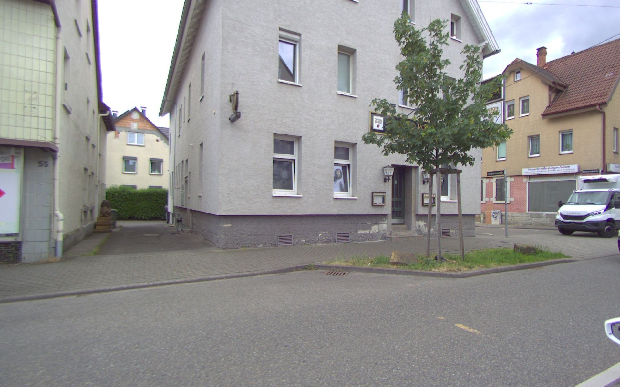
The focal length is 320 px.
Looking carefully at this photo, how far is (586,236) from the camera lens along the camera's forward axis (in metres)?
13.9

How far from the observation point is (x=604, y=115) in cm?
2016

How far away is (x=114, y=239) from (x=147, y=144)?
88.0ft

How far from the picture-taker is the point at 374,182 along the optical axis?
1139 centimetres

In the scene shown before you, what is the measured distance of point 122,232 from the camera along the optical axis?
47.1ft

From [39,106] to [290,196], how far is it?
6355mm

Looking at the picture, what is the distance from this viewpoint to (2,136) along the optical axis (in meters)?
6.83

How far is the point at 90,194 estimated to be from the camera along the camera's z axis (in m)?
14.9

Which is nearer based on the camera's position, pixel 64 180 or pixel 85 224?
pixel 64 180

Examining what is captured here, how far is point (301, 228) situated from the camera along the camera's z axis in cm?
1013

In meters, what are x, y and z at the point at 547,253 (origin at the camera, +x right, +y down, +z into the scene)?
(6.47, 1.52, 8.75)

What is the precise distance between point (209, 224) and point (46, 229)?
3.94m

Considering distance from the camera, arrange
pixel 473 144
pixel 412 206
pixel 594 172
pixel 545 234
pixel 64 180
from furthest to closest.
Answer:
pixel 594 172 > pixel 545 234 > pixel 412 206 > pixel 64 180 > pixel 473 144

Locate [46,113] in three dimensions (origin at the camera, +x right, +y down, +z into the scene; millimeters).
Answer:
(-6042, -1809, 7232)

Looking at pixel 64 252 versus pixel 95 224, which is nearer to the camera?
pixel 64 252

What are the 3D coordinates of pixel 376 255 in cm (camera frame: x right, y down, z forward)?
(165, 147, 816)

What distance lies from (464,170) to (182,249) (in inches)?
454

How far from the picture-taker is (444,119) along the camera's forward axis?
787 centimetres

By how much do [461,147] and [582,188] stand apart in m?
13.1

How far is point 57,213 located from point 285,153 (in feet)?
19.8

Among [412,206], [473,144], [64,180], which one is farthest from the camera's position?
[412,206]

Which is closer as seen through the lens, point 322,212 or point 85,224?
point 322,212

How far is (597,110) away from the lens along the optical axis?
779 inches
